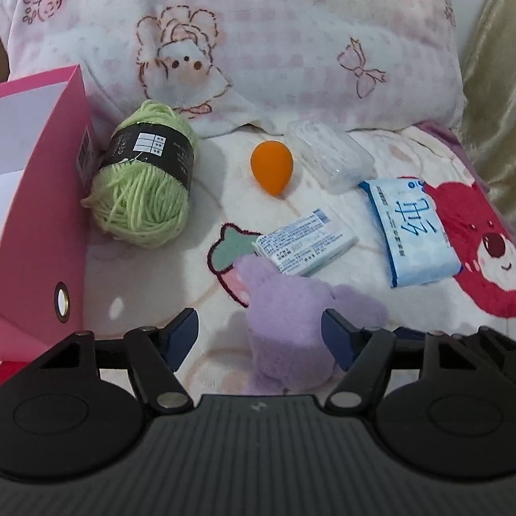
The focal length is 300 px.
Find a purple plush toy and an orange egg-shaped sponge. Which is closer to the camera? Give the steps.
Purple plush toy: at (289, 329), depth ~ 18.3 cm
Orange egg-shaped sponge: at (272, 167), depth ~ 23.4 cm
Compare the depths: 18.3 < 23.4
Closer: purple plush toy
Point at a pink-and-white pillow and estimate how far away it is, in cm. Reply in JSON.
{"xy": [253, 59], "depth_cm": 23.8}
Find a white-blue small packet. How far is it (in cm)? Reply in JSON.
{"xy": [305, 246], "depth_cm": 22.1}
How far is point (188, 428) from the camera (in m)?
0.051
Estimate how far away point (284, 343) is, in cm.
17.8
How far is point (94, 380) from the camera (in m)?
0.062
